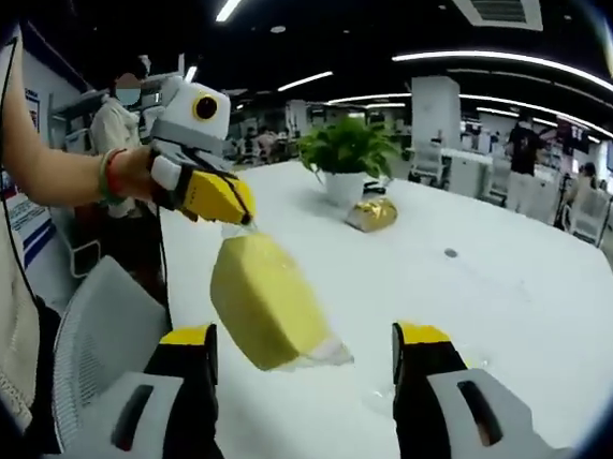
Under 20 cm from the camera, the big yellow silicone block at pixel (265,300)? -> yes
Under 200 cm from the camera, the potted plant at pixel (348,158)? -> yes
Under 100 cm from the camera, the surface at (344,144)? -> yes
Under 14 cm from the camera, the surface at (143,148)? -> no
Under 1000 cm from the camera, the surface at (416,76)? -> yes
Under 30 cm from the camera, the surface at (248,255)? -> yes
